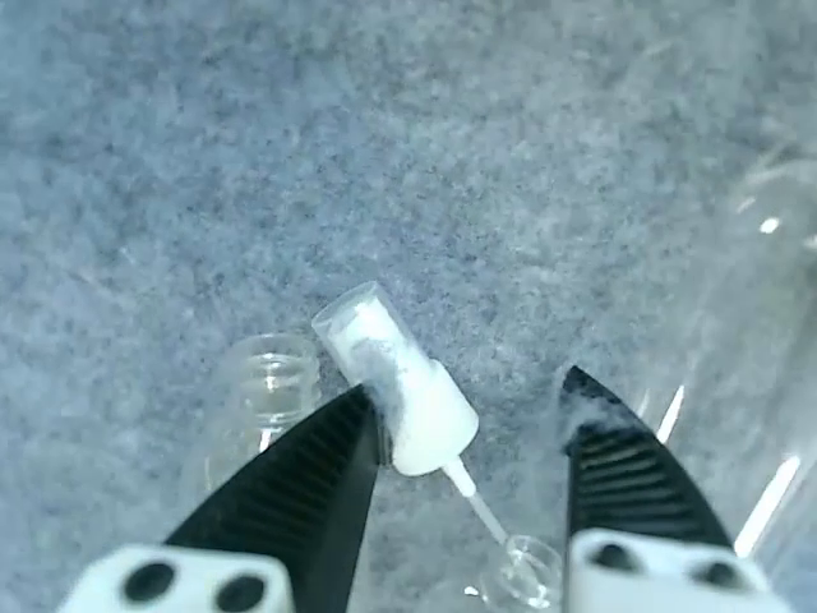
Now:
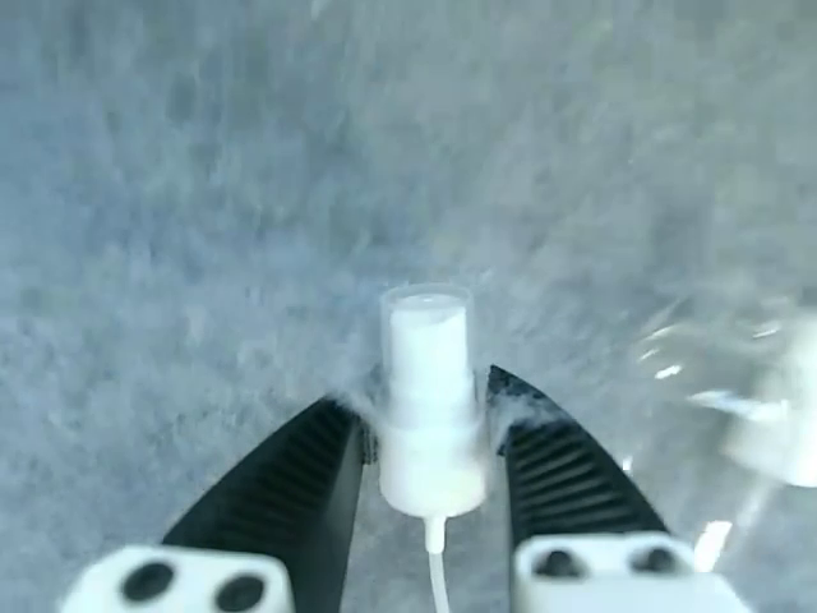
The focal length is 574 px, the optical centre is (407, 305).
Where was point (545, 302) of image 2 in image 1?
[628, 145]
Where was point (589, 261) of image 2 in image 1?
[681, 96]
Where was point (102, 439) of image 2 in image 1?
[145, 291]
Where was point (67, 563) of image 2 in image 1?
[113, 421]
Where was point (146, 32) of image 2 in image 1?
out of view
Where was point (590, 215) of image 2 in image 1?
[686, 39]
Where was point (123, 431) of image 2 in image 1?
[166, 282]
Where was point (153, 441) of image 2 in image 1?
[198, 294]
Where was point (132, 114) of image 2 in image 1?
out of view
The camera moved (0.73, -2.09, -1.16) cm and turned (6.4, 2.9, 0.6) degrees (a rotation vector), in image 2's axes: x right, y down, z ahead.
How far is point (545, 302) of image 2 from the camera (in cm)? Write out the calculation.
Same point in image 1: (628, 145)
Lens distortion: small
With the camera's turn undone = (628, 145) rotated by (-6.4, -2.9, -0.6) degrees = (589, 212)
Parallax in y = 212 - 302 = -90 px
Pixels from centre = 212 - 305 = -93 px
Depth = (focal length × move down - pixels from centre × move ahead) / parallax = (574 × (-2.09) - (-93) × (-1.16)) / (-90) = (-1199.66 - 107.88) / (-90) = -1307.54 / (-90) = 14.5 cm
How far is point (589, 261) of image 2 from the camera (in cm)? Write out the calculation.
Same point in image 1: (681, 96)
Lens distortion: small
With the camera's turn undone = (681, 96) rotated by (-6.4, -2.9, -0.6) degrees = (636, 167)
Parallax in y = 167 - 261 = -94 px
Pixels from centre = 167 - 305 = -138 px
Depth = (focal length × move down - pixels from centre × move ahead) / parallax = (574 × (-2.09) - (-138) × (-1.16)) / (-94) = (-1199.66 - 160.08) / (-94) = -1359.74 / (-94) = 14.5 cm
